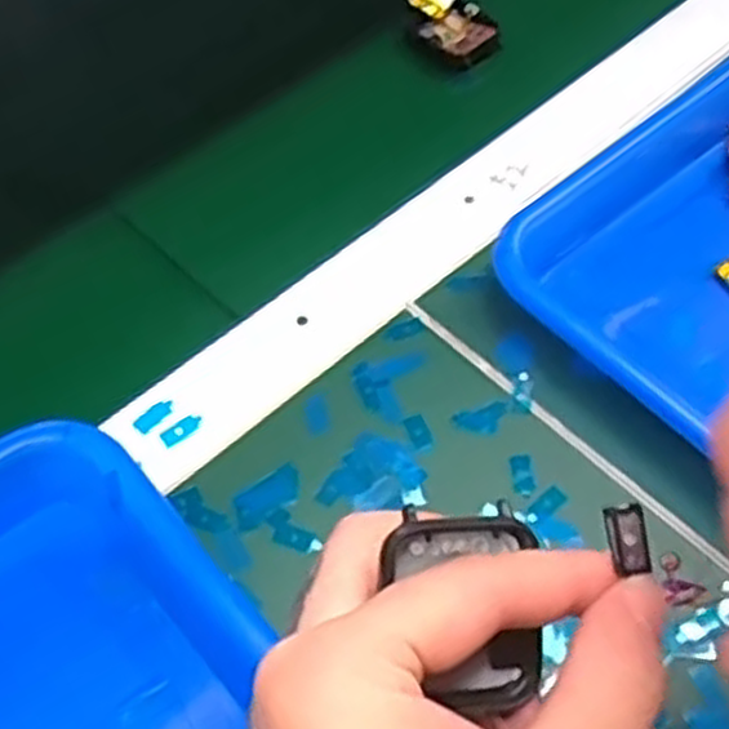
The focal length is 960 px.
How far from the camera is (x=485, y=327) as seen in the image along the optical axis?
39.3 centimetres

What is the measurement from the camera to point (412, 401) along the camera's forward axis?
37.4cm

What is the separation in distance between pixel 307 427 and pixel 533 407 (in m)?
0.088

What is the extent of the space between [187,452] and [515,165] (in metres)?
0.200

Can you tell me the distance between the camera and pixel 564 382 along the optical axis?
0.378 meters

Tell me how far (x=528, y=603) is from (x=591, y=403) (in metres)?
0.184

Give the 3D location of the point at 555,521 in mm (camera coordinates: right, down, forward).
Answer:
(69, 57, 347)

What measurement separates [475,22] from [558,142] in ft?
0.296

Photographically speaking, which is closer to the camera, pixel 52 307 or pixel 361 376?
pixel 361 376

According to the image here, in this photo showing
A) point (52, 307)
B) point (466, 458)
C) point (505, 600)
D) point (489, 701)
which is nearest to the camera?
point (505, 600)

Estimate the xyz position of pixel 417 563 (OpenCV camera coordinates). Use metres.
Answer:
(0.012, 0.046, 0.220)

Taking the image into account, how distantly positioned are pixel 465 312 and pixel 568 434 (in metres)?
0.068

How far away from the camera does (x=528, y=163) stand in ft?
1.445

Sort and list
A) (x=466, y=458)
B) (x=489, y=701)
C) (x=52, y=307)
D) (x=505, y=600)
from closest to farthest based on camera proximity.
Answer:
(x=505, y=600) → (x=489, y=701) → (x=466, y=458) → (x=52, y=307)

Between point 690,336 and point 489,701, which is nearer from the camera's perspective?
point 489,701

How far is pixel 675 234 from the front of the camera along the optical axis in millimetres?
415

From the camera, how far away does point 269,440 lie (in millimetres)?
366

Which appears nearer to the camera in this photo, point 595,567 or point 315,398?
point 595,567

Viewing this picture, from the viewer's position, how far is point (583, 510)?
1.138 ft

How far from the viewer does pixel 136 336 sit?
804 mm

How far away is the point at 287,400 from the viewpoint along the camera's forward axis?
0.374 metres

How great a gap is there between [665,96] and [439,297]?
171 mm

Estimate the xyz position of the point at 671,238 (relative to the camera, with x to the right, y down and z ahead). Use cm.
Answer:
(13.3, -5.5, 41.4)
